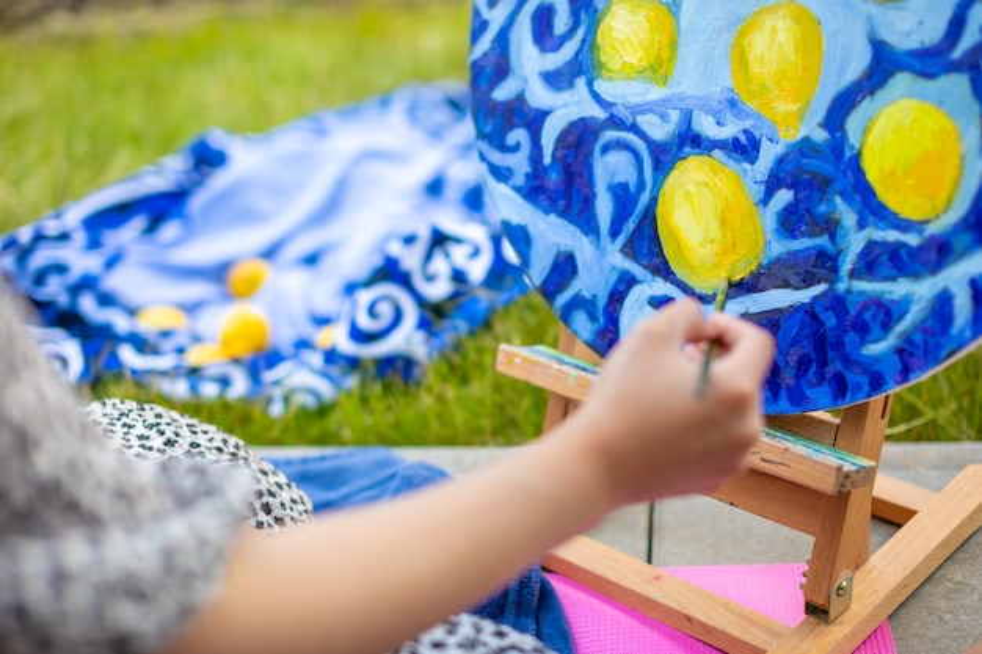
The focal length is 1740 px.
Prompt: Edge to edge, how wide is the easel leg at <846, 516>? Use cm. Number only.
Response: 2.5

